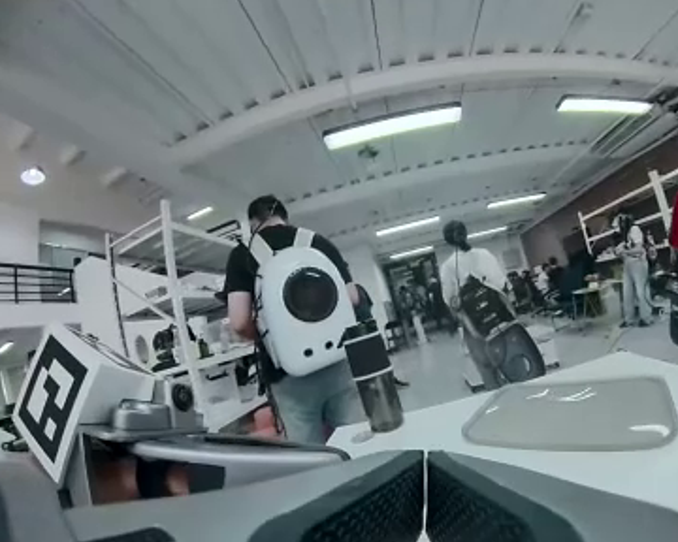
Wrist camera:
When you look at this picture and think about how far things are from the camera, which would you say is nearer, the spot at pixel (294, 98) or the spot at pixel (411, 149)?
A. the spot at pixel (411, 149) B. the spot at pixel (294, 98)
B. the spot at pixel (294, 98)

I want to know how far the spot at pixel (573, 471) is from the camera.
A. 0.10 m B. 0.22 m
B. 0.22 m

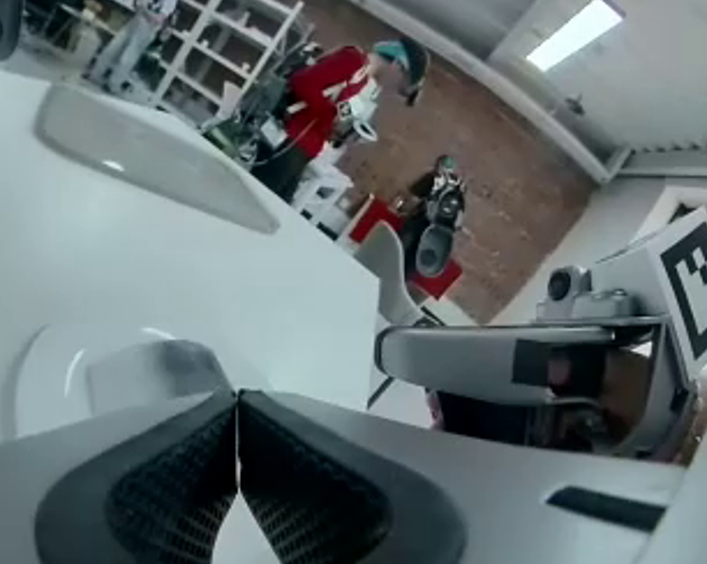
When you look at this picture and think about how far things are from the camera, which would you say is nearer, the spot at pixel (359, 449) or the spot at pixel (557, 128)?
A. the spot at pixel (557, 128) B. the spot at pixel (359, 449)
B. the spot at pixel (359, 449)

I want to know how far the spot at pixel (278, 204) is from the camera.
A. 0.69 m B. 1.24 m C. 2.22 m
A. 0.69 m

